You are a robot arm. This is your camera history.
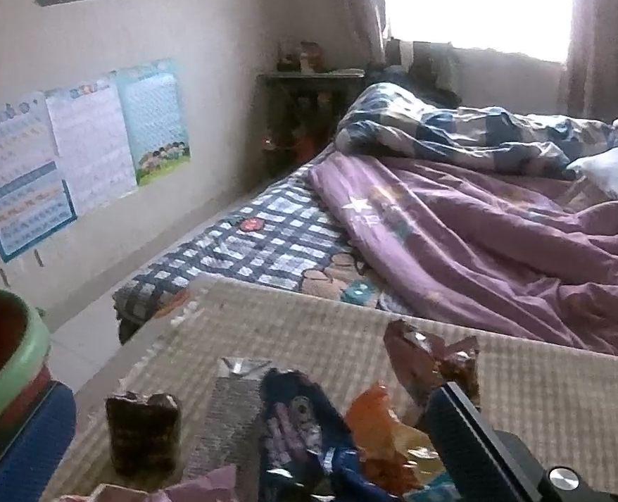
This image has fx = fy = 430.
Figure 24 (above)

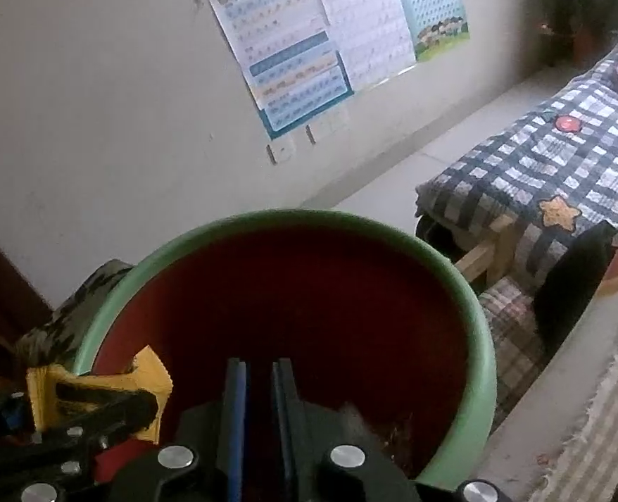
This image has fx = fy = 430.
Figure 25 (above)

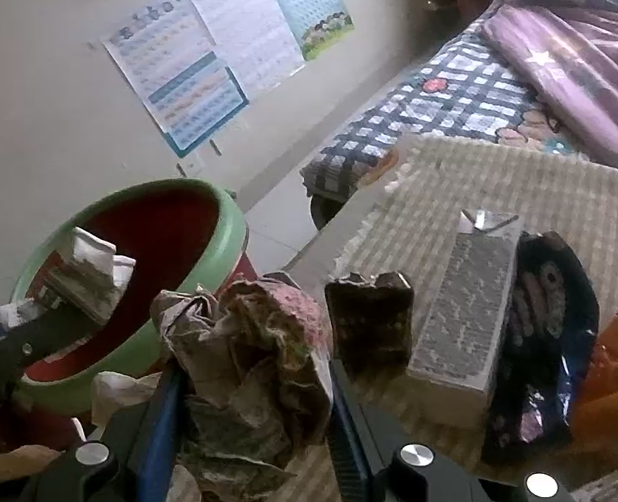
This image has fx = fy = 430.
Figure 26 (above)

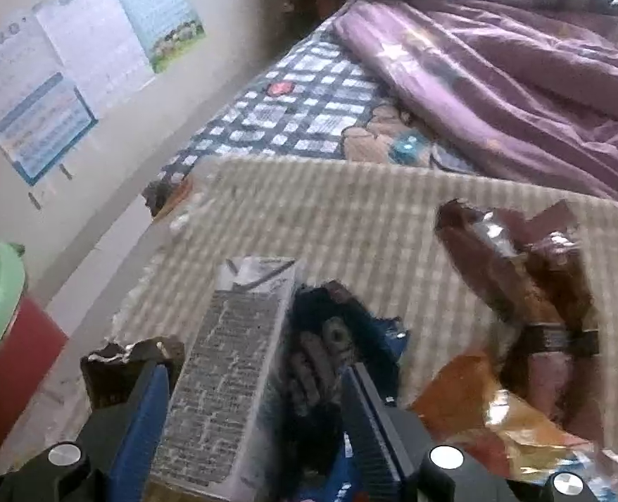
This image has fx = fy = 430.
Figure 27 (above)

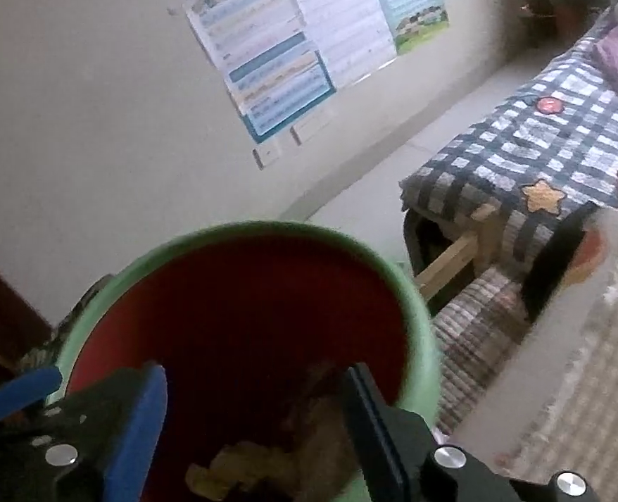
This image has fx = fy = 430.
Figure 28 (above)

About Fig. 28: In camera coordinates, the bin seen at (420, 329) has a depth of 0.2 metres.
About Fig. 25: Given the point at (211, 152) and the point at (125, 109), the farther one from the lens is the point at (211, 152).
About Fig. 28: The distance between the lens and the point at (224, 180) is 1.5 metres.
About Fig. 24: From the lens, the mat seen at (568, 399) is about 0.3 metres away.
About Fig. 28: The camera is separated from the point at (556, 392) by 0.2 metres.
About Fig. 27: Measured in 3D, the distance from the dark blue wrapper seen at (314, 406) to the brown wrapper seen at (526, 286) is 0.1 metres.
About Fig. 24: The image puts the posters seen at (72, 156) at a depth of 1.6 metres.
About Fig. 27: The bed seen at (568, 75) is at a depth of 0.8 metres.
